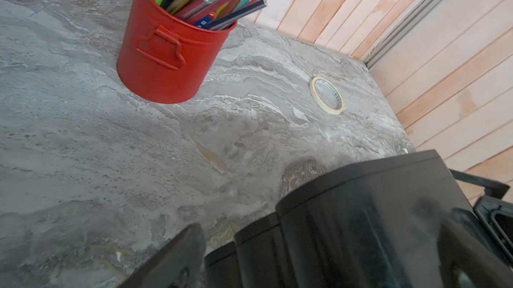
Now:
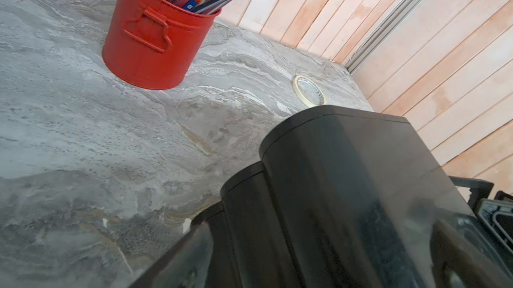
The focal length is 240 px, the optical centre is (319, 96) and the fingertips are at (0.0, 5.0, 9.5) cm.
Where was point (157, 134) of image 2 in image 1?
[171, 154]
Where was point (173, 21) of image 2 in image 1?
[186, 39]
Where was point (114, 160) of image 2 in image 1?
[128, 186]
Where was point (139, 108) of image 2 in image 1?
[153, 126]
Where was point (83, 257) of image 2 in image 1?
out of view
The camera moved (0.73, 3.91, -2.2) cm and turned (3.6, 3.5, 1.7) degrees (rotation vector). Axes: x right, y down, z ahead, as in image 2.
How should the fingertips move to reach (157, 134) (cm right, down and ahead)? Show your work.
In image 1: (171, 154)
Lens distortion: small
Corrected for the turn = (171, 154) rotated by (-3.6, -3.5, -1.7) degrees = (149, 178)
Parallax in y = 178 - 134 = 44 px
Pixels from centre = 178 - 96 = 82 px
Depth = (focal length × move down - pixels from centre × move ahead) / parallax = (240 × 3.91 - 82 × (-2.2)) / 44 = (938.4 - (-180.4)) / 44 = 1118.8 / 44 = 25.4 cm
Right of the camera ≈ -17.2 cm
Down from the camera ≈ 3.8 cm
Offset = (right, down, depth) - fingertips = (-17.2, 3.8, 25.4) - (0.0, 5.0, 9.5) = (-17.2, -1.2, 15.9) cm
If I closed now, would that point be between the fingertips? no
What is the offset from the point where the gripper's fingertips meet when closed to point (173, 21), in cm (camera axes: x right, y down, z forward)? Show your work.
In image 1: (186, 39)
Lens distortion: small
Corrected for the turn = (186, 39) rotated by (-3.6, -3.5, -1.7) degrees = (167, 57)
Parallax in y = 57 - 21 = 36 px
Pixels from centre = 57 - 96 = -39 px
Depth = (focal length × move down - pixels from centre × move ahead) / parallax = (240 × 3.91 - (-39) × (-2.2)) / 36 = (938.4 - 85.8) / 36 = 852.6 / 36 = 23.7 cm
Right of the camera ≈ -14.4 cm
Down from the camera ≈ -6.9 cm
Offset = (right, down, depth) - fingertips = (-14.4, -6.9, 23.7) - (0.0, 5.0, 9.5) = (-14.4, -11.9, 14.2) cm
If I closed now, would that point be between the fingertips? no
